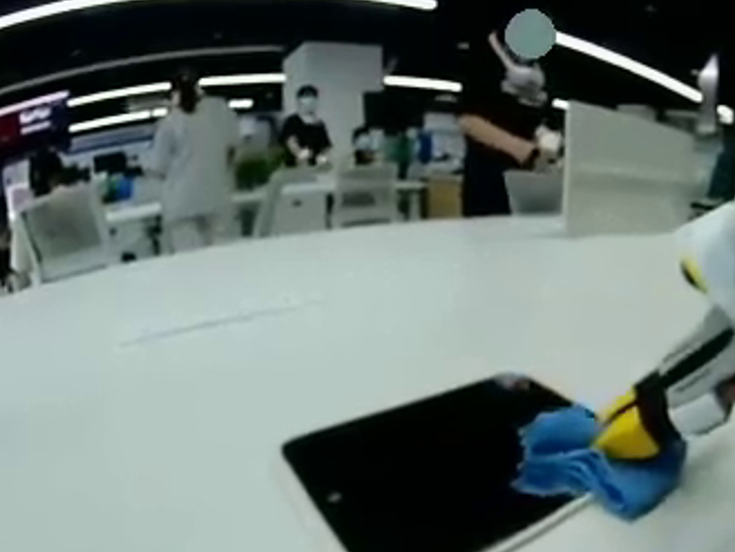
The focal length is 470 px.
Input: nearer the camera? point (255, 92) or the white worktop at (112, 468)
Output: the white worktop at (112, 468)
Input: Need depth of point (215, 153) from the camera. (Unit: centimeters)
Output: about 247.3 centimeters
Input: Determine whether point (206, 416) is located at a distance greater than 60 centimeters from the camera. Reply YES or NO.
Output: NO
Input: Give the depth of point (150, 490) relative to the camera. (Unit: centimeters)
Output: about 28.0 centimeters
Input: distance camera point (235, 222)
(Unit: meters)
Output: about 2.761 meters
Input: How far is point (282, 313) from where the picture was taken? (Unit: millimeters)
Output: about 633 millimeters
